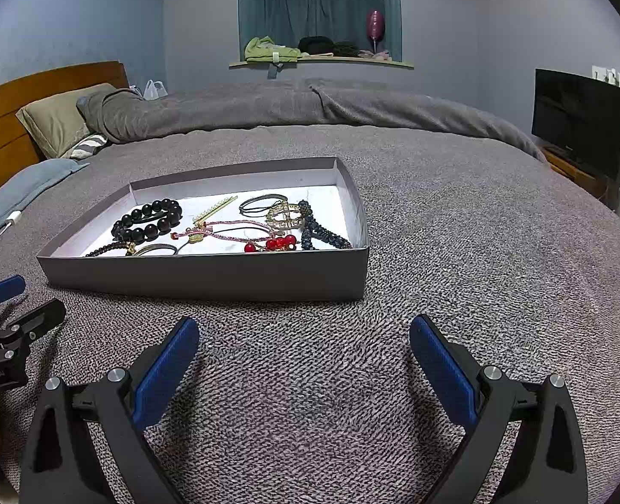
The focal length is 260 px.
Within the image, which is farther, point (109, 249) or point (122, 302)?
point (109, 249)

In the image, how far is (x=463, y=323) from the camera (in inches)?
5.10

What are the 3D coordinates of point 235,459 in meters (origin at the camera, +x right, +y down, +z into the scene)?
(-0.032, 0.092, 0.086)

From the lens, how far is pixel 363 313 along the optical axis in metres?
0.141

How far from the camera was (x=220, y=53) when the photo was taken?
1.738m

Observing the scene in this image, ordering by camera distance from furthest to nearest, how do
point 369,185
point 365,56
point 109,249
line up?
point 365,56 → point 369,185 → point 109,249

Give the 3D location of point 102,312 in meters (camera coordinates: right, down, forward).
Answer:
(-0.147, 0.045, 0.140)

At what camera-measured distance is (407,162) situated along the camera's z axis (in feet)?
1.297

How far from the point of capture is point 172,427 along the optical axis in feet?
0.300

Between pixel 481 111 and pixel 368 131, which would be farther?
pixel 481 111

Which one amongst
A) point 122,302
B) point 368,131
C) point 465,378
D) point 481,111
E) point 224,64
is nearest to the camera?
point 465,378

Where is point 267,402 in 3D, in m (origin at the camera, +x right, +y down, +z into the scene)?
(-0.019, 0.069, 0.104)

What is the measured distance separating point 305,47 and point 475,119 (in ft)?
6.283

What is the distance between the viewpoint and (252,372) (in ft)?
0.378

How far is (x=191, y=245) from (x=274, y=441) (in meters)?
0.175

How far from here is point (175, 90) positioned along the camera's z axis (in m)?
1.907

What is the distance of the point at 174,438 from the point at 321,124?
78.4 centimetres

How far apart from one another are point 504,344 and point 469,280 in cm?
5.3

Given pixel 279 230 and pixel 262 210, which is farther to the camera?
pixel 262 210

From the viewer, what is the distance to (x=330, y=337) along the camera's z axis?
0.424ft

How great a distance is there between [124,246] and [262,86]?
1.167 meters

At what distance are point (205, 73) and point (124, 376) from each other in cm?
259.2

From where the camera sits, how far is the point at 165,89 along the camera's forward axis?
1643mm
